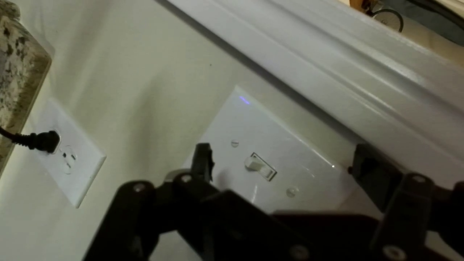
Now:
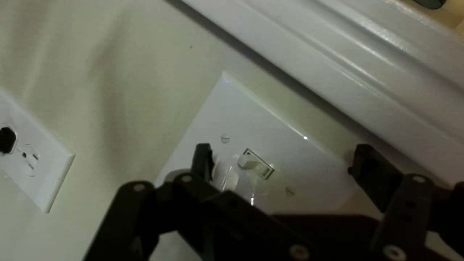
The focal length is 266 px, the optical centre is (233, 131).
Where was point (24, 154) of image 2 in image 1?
[64, 154]
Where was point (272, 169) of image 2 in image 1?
[275, 172]
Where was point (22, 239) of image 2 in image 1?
[53, 232]
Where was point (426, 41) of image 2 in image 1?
[410, 60]
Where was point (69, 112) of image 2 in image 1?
[105, 119]
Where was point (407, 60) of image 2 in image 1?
[394, 75]
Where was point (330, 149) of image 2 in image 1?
[327, 155]
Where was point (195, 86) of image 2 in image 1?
[212, 97]
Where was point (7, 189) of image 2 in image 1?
[46, 185]
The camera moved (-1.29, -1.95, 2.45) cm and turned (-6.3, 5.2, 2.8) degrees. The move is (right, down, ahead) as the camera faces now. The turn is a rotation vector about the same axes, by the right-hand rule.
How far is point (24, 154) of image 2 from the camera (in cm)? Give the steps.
Same point in image 1: (64, 154)
Lens distortion: small
Corrected for the turn = (64, 154) rotated by (6.3, -5.2, -2.8) degrees = (30, 135)
Disparity in y = 135 − 154 = -19 px
Pixels from centre = 135 − 131 = 4 px
Depth = (focal length × move down − pixels from centre × move ahead) / disparity = (266 × (-1.95) − 4 × 2.45) / (-19) = (-518.7 − 9.8) / (-19) = -528.5 / (-19) = 27.8 cm
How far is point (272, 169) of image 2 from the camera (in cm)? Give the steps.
Same point in image 1: (275, 172)
Lens distortion: small
Corrected for the turn = (275, 172) rotated by (6.3, -5.2, -2.8) degrees = (251, 141)
Disparity in y = 141 − 169 = -28 px
Pixels from centre = 141 − 131 = 10 px
Depth = (focal length × move down − pixels from centre × move ahead) / disparity = (266 × (-1.95) − 10 × 2.45) / (-28) = (-518.7 − 24.5) / (-28) = -543.2 / (-28) = 19.4 cm
